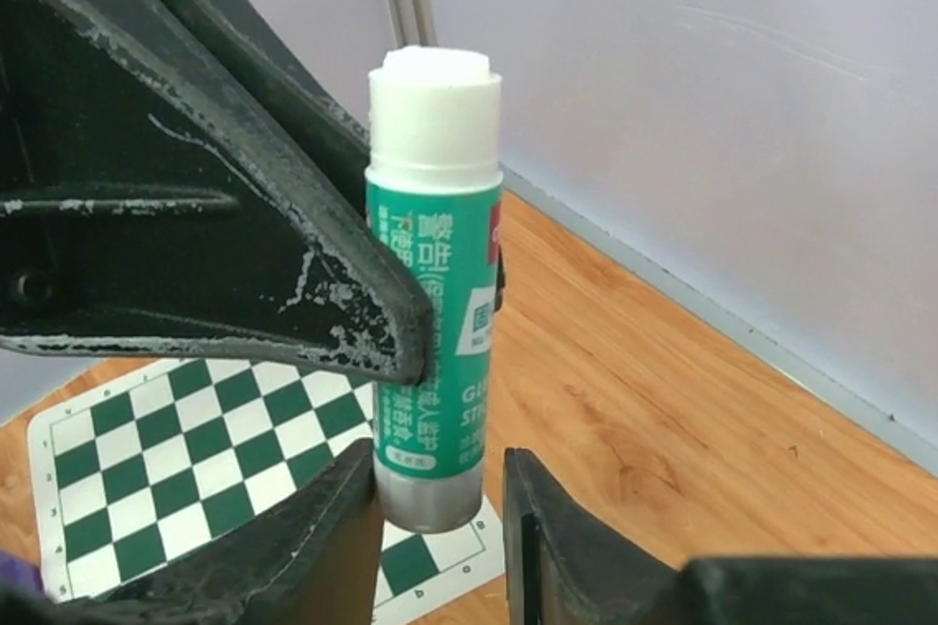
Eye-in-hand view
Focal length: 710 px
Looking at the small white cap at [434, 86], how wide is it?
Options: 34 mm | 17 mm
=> 17 mm
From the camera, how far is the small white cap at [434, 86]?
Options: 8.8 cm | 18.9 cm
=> 8.8 cm
